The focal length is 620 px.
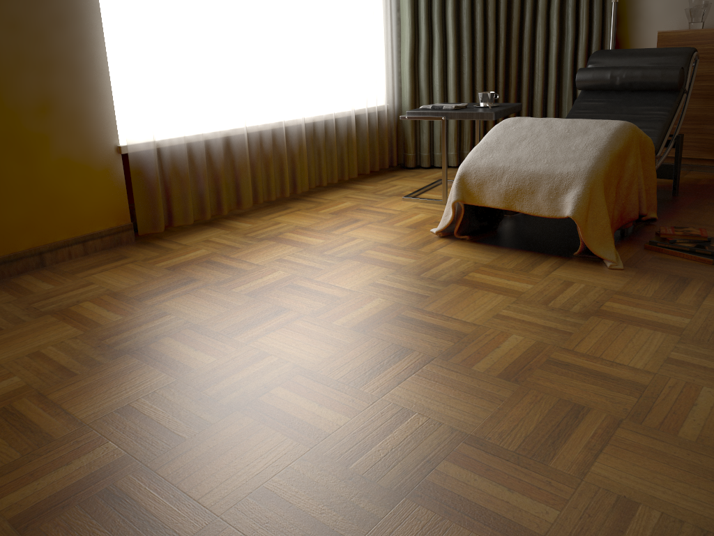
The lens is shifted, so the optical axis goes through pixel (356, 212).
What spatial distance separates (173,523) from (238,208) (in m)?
2.34

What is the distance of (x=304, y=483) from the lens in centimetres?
128

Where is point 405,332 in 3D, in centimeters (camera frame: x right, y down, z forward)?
(15, 38, 194)

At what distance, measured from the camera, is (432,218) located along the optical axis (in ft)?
10.5

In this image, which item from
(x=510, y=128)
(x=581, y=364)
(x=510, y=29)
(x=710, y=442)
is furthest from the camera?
(x=510, y=29)

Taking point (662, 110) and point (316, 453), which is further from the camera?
point (662, 110)

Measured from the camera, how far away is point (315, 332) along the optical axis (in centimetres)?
196

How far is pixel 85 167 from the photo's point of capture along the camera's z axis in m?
2.80

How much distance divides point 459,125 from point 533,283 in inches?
93.0

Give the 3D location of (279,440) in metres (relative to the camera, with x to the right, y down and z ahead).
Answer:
(-0.18, 0.53, 1.43)

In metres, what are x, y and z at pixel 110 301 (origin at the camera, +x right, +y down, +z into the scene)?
(-0.92, 0.33, 2.29)

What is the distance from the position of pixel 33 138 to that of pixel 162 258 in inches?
29.0

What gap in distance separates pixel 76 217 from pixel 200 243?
1.84ft

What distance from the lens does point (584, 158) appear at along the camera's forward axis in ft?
8.15

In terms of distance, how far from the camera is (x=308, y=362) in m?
1.78

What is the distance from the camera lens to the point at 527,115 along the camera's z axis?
4.56m

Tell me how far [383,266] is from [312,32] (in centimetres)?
178

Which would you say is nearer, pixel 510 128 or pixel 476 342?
pixel 476 342

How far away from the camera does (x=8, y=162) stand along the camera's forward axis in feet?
8.37

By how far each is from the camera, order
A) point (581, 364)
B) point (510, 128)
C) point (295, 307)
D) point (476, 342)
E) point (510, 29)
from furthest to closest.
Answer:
1. point (510, 29)
2. point (510, 128)
3. point (295, 307)
4. point (476, 342)
5. point (581, 364)

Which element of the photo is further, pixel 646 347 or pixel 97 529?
pixel 646 347

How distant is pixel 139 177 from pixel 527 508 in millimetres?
2338

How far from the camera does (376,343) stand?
73.6 inches
